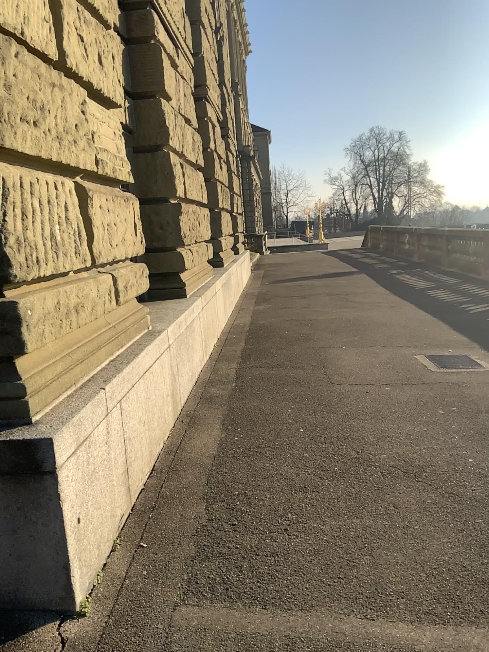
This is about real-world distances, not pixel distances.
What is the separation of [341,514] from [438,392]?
84.7 inches

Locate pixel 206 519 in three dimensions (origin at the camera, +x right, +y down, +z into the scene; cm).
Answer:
(-19, 102, 275)

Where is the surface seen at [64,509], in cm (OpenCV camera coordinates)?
(-68, 72, 205)

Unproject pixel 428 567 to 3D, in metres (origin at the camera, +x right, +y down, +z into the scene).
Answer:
(0.78, 1.06, 2.31)

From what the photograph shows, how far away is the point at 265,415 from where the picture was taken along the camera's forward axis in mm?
4207

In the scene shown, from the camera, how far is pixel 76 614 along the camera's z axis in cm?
208

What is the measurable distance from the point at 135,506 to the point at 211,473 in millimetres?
522

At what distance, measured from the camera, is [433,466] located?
3.21m

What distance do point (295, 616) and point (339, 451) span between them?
1531mm

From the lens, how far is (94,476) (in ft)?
7.64

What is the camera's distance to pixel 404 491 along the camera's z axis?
293 centimetres

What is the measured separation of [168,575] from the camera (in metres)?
2.31

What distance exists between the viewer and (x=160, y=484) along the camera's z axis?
123 inches

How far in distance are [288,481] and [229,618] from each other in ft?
3.75

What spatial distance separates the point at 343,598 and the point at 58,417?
1353 millimetres

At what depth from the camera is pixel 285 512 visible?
2.79 metres

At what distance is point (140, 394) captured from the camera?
10.2 feet
